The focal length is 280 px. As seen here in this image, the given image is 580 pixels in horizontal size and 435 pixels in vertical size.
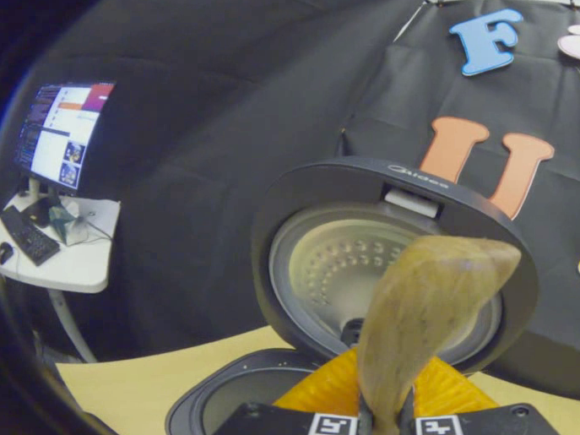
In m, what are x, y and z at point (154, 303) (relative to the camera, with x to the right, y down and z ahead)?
(-0.599, 0.366, 1.008)

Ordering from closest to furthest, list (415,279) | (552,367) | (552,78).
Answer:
(415,279)
(552,367)
(552,78)

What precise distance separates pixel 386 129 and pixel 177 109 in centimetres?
78.9

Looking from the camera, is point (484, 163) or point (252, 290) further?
point (252, 290)

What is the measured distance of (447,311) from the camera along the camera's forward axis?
0.207ft

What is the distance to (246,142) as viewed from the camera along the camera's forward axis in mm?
1011

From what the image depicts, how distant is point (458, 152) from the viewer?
2.038ft

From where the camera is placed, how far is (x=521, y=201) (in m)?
0.461

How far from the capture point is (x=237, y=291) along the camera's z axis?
0.966m

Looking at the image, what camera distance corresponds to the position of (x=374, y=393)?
0.247ft

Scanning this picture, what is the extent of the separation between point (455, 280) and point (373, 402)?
61 millimetres

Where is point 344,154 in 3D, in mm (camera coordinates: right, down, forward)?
(188, -268, 993)

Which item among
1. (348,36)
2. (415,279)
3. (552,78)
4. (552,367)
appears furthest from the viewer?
(348,36)

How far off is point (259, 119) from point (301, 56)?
326 mm

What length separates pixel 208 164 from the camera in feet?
3.339

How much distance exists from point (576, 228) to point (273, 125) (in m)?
1.012

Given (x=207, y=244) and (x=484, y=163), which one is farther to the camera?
(x=207, y=244)

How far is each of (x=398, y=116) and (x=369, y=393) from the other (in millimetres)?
950

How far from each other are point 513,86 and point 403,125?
1.282 feet

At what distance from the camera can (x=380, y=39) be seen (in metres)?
0.926

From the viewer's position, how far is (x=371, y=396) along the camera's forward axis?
0.076 metres

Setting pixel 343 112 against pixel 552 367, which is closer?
pixel 552 367

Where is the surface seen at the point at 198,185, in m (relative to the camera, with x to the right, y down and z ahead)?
(-0.357, -0.142, 1.021)
